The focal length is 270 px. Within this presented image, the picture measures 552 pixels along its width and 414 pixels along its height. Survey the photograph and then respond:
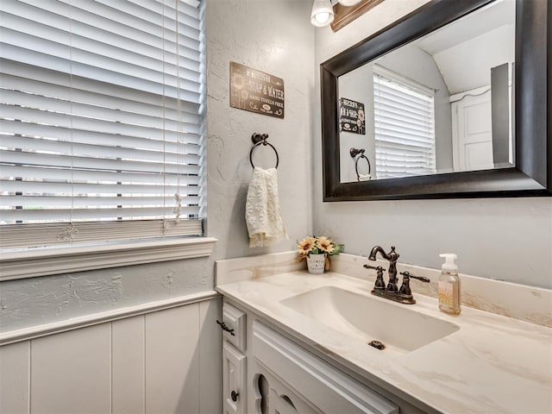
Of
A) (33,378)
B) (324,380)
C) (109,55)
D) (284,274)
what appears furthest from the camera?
(284,274)

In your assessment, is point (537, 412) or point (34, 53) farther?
point (34, 53)

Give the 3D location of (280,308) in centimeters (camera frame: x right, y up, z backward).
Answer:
(1, -30, -82)

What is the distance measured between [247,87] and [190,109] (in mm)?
270

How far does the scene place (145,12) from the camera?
0.97m

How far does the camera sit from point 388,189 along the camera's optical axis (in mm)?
1037

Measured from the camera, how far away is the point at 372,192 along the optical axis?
1.10m

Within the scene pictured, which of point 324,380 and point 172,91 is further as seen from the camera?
point 172,91

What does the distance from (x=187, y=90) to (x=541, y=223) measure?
1188 mm

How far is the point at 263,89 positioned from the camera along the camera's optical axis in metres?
1.22

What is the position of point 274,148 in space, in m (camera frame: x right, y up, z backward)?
(-0.01, 0.26, -1.23)

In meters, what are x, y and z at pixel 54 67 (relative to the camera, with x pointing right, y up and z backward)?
(-0.66, 0.41, -0.82)

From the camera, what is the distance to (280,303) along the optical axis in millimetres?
892

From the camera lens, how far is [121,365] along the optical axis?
0.88 m

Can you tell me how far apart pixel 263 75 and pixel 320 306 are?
3.28ft

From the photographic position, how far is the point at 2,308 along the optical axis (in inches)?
28.8

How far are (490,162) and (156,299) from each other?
3.73ft

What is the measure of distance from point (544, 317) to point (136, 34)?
1.48 meters

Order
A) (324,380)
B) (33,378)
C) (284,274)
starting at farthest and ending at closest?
(284,274) > (33,378) > (324,380)

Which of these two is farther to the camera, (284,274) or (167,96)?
(284,274)

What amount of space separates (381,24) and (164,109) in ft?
2.95

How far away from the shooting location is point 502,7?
29.8 inches

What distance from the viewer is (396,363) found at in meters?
0.53
